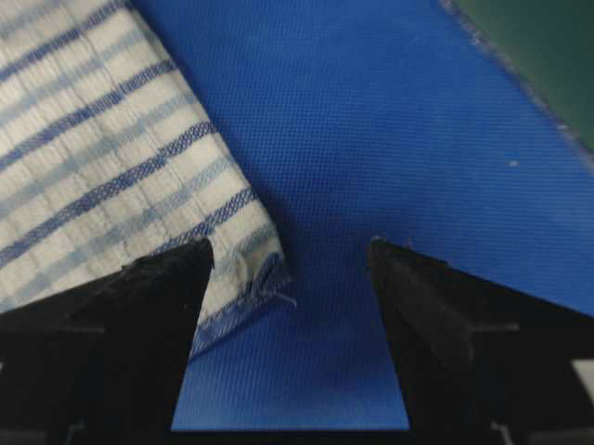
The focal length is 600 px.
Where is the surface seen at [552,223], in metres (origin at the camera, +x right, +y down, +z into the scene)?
(0.084, -0.002, 0.195)

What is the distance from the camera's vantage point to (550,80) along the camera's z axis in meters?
0.21

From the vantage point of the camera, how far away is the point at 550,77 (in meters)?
0.21

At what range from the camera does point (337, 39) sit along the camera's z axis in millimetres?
210

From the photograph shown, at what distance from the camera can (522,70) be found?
21.0 cm

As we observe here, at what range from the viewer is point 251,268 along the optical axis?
186 millimetres

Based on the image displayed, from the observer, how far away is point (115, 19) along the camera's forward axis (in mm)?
206

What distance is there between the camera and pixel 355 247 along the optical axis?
194 mm

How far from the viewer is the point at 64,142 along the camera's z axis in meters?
0.20

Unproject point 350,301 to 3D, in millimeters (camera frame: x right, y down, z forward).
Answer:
(18, 22, 190)

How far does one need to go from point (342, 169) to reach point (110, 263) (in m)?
0.08

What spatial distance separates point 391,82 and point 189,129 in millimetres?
70

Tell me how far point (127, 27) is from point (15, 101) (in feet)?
0.15

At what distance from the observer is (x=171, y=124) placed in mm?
198

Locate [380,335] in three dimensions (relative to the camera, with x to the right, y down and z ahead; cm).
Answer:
(2.7, 3.2, 18.7)

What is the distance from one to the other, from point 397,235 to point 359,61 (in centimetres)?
6.2

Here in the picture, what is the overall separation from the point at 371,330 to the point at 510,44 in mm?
112

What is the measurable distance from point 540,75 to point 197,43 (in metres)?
0.12
